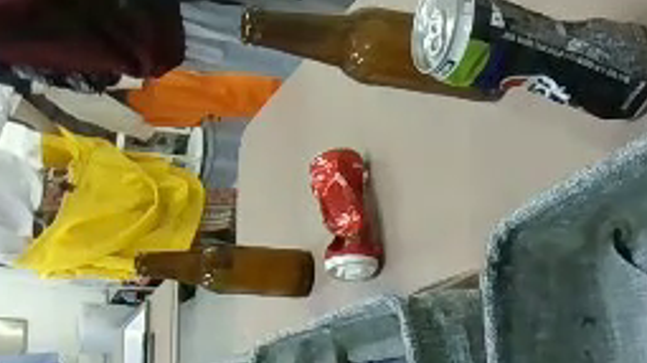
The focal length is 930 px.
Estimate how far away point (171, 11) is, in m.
2.260
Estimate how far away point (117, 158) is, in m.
2.833
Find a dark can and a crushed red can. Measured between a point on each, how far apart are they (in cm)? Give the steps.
Dark can: at (478, 41), depth ≈ 44.7 cm
Crushed red can: at (353, 257), depth ≈ 82.5 cm
Offset in the image plane ≈ 12.8 cm
Depth offset = 82.5 - 44.7 = 37.8 cm
Distance = √(offset in the image plane² + depth offset²) = √(12.8² + 37.8²) = 39.9 cm
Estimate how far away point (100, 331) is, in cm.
587.1
